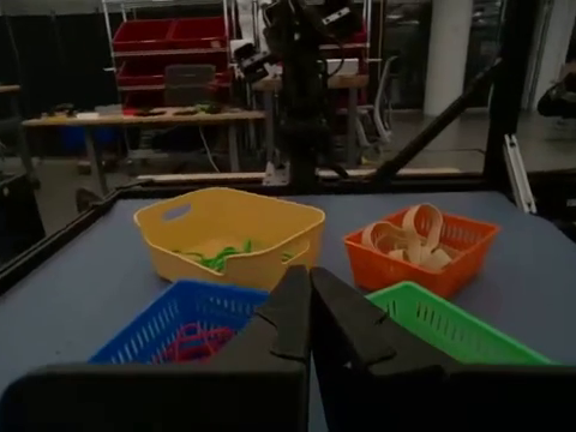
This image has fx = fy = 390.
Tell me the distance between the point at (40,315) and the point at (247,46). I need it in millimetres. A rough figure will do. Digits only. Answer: 447
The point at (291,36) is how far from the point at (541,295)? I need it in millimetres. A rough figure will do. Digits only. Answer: 446
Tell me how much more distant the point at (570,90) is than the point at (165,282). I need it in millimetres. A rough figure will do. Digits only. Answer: 322
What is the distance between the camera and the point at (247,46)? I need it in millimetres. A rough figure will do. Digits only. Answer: 577
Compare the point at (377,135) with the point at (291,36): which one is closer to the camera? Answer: point at (291,36)
